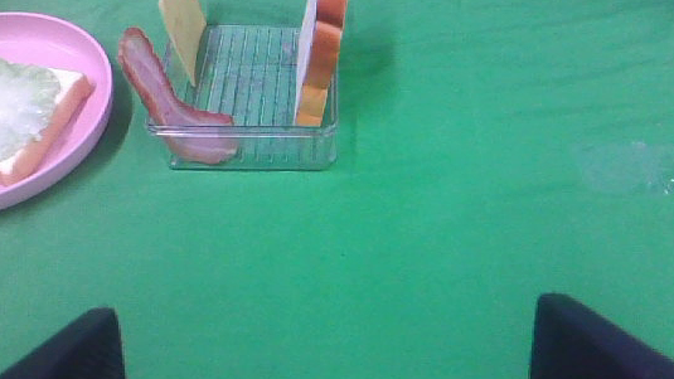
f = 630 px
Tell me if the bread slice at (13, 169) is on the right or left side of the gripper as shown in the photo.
left
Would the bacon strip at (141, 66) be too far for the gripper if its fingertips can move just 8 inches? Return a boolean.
true
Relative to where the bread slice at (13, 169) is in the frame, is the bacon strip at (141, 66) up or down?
up
